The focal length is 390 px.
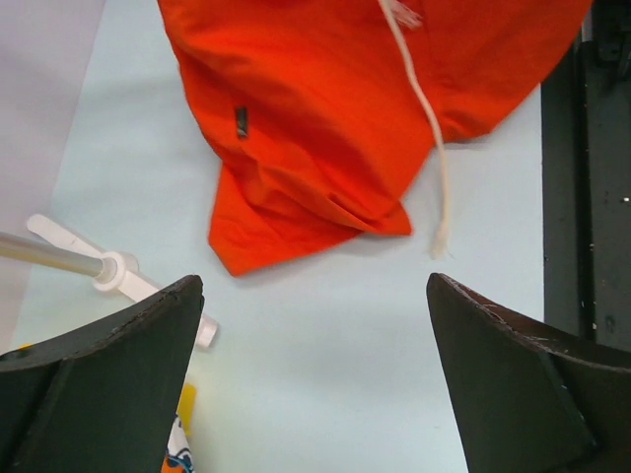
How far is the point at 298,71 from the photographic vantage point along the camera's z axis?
37.7cm

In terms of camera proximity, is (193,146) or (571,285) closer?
(571,285)

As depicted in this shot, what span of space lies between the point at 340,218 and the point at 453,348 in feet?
0.948

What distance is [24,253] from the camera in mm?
403

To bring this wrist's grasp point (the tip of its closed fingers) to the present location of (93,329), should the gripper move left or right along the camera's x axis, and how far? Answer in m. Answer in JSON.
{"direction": "left", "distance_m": 0.053}

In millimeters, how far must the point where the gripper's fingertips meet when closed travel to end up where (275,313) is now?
318

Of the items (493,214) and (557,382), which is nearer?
(557,382)

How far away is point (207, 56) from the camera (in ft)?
1.199

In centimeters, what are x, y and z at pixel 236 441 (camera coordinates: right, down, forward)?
(-9.4, 22.9, 43.3)

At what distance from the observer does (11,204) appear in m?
0.559

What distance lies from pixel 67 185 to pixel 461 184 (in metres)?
0.589

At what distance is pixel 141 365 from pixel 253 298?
1.226 ft

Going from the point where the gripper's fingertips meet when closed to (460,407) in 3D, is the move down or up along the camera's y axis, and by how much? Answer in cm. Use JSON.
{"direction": "down", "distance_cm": 3.3}

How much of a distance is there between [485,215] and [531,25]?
0.183 metres

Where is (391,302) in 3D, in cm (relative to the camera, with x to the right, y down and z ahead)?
(8.0, 6.8, 42.0)

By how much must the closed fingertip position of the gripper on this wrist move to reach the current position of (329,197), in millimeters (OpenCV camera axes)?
(13, -61, 254)

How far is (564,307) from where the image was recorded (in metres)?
0.374

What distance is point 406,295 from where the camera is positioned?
41.7 centimetres

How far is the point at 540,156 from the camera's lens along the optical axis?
16.24 inches

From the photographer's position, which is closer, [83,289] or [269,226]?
[269,226]

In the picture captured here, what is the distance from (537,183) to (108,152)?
0.599 m

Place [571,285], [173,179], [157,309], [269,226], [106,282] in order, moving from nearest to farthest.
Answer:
1. [157,309]
2. [571,285]
3. [269,226]
4. [106,282]
5. [173,179]

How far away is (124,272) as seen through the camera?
508 mm

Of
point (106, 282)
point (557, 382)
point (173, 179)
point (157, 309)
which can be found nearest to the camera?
point (557, 382)

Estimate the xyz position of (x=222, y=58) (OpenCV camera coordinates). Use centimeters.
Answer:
(-9.2, -17.1, 36.3)

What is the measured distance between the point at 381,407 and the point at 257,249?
0.217 meters

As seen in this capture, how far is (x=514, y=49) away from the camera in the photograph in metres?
0.368
